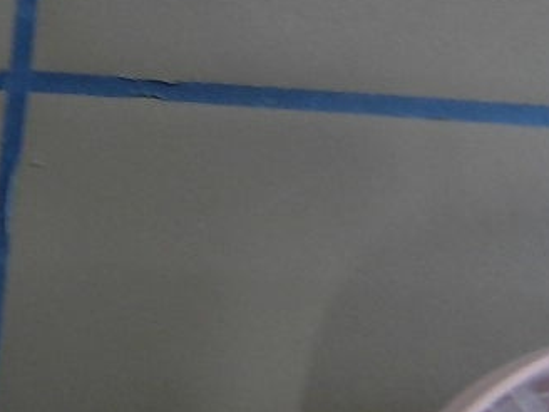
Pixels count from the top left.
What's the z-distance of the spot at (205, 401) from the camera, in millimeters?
342
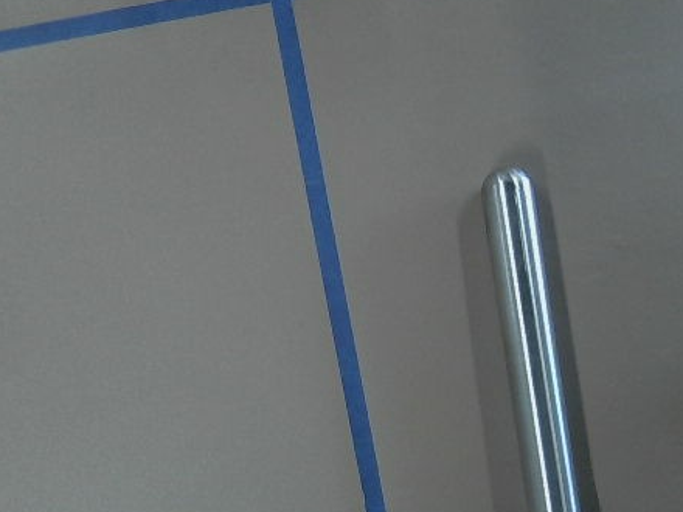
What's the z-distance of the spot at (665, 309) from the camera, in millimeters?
359
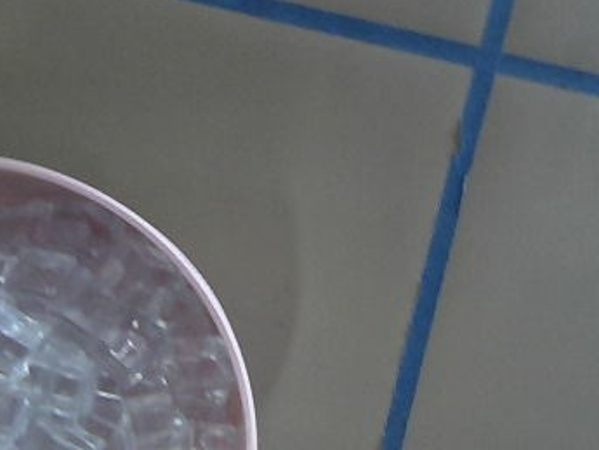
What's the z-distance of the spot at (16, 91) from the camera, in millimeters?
374
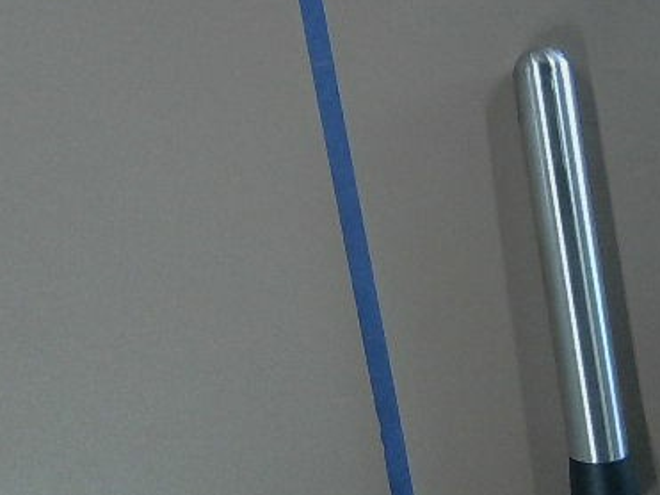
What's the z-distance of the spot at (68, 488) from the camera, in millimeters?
376
